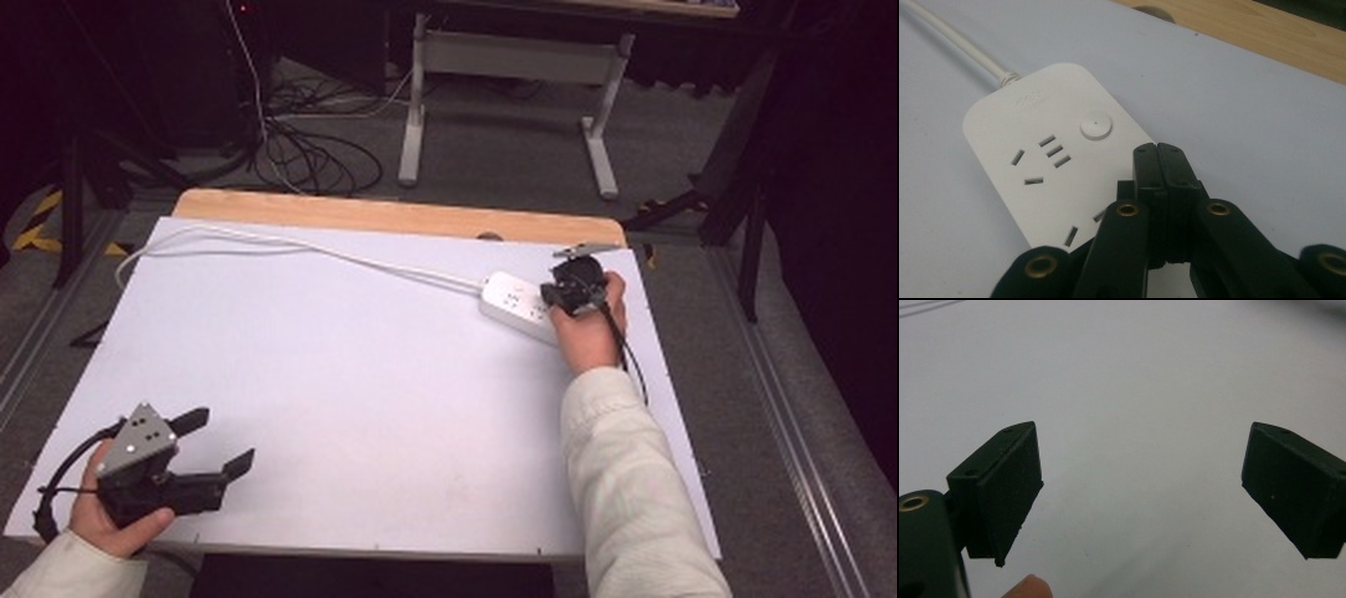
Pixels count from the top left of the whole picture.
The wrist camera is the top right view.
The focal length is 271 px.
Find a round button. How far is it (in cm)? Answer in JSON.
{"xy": [1095, 126], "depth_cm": 12.3}
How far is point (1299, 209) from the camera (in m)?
0.148
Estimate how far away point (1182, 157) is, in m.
0.091
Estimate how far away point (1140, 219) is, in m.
0.067
